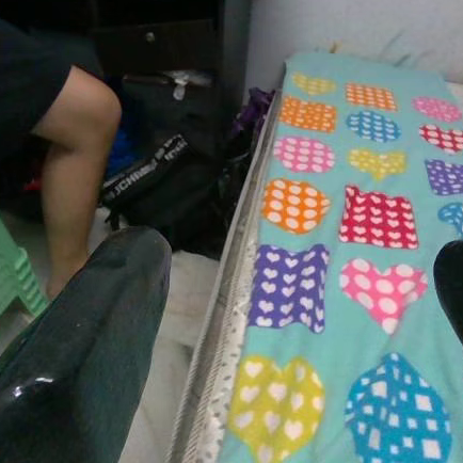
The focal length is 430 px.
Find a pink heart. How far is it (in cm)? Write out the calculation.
Position in the image: (386, 292)
Opposite edges: (350, 261), (408, 305)
Span in the image = sqrt((408 - 350)^2 + (305 - 261)^2) = 73 px
Actual span ≈ 10.3 cm
Depth = focal length * actual span / span in the image = 430 * 10.3 / 73 = 60.7 cm
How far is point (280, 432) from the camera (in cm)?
43.1
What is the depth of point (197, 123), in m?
1.161
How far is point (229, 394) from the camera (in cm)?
45.9
